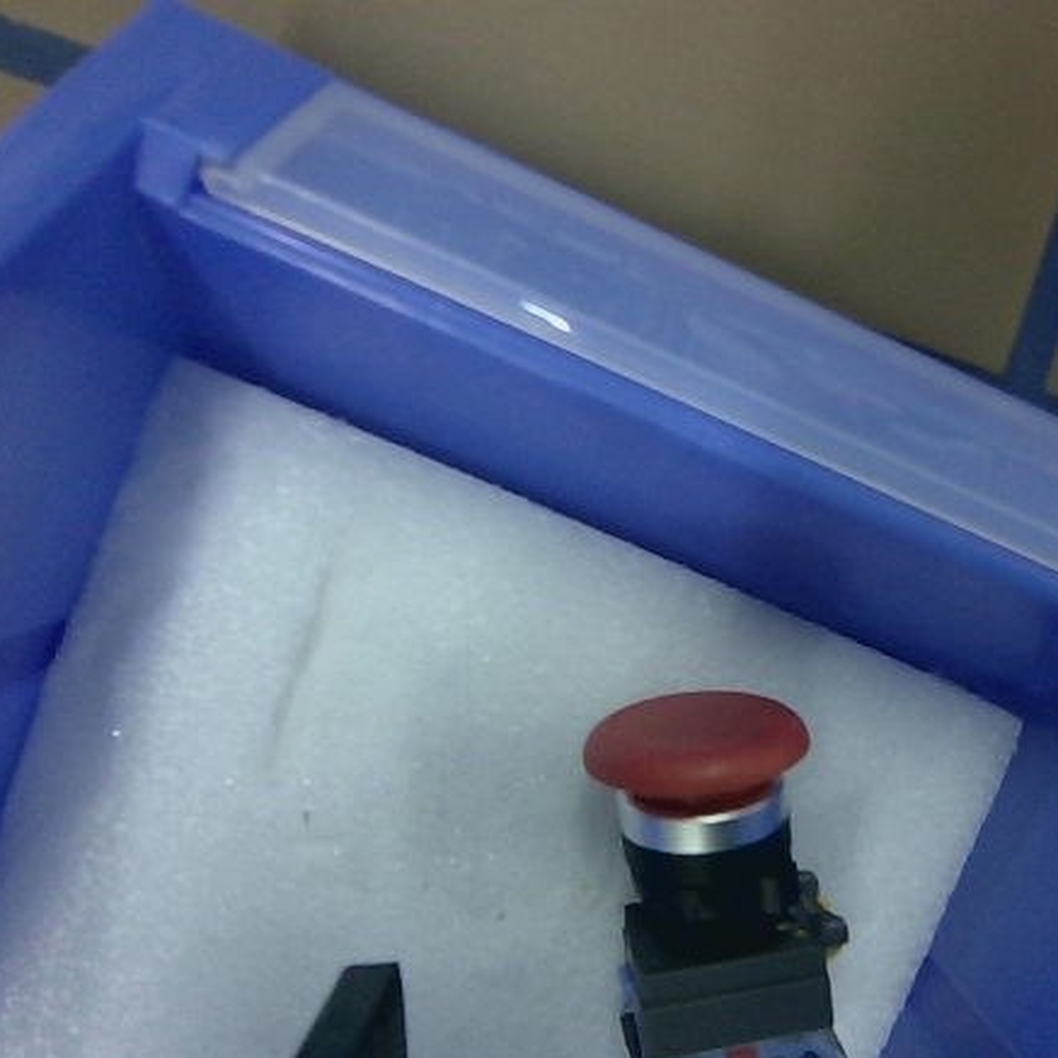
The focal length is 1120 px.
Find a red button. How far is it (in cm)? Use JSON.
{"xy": [700, 751], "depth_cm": 17.9}
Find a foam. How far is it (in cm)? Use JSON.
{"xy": [340, 664], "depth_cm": 19.9}
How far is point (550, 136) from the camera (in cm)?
22.4
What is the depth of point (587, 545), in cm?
20.5
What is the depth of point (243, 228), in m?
0.156
